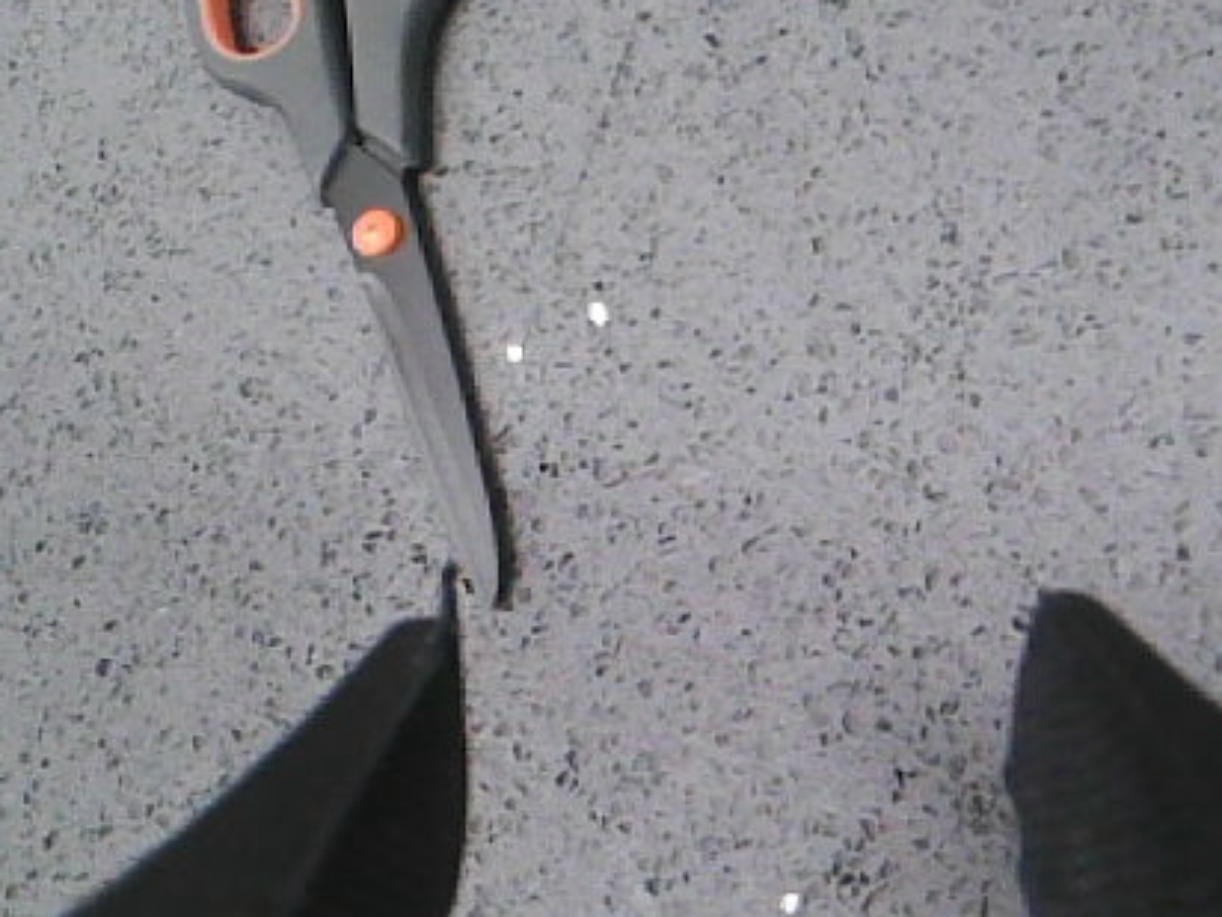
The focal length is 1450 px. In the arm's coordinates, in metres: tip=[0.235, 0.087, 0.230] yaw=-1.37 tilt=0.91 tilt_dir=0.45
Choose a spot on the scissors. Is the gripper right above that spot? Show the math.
Scissors: at (348, 69)
Spot straight below the gripper: (996, 898)
Error right in the image ~ -0.116 m
Error up in the image ~ 0.172 m
Image right, in the arm's axes = (cos(yaw), sin(yaw)) = (cos(-1.37), sin(-1.37)) = (0.199, -0.980)
Image up, in the arm's axes = (-sin(yaw), cos(yaw)) = (0.980, 0.199)
Move = error right * image right + error up * image up = -0.116 * (0.199, -0.980) + 0.172 * (0.980, 0.199) = (0.145, 0.148) m
Target = tip + move = (0.235, 0.087) + (0.145, 0.148) = (0.380, 0.235) m
Length of the move = sqrt(0.145**2 + 0.148**2) = 0.207 m
Lined up (within 0.02 m)? 0.207 >= 0.02, so no
